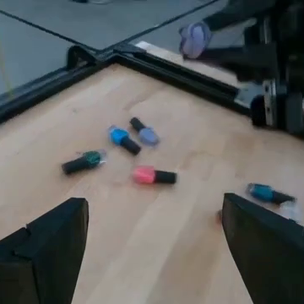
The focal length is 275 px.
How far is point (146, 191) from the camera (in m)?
0.357
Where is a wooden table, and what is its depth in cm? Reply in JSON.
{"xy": [9, 203], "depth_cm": 31.0}
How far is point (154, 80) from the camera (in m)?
0.596
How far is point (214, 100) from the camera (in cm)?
55.9
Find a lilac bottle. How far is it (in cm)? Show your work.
Position in the image: (194, 38)
Endpoints: (195, 23), (195, 58)
Size in the image = 58 - 23 = 35 px
True size ≈ 2.9 cm
Depth = focal length * true size / size in the image = 275 * 2.9 / 35 = 22.8 cm
